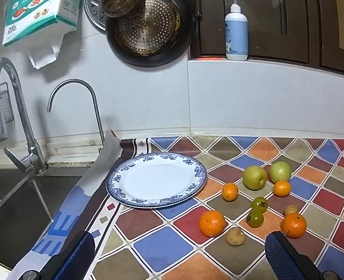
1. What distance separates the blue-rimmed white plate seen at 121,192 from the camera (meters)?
0.403 m.
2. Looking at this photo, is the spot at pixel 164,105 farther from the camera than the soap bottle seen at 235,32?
Yep.
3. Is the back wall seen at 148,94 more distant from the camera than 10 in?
Yep.
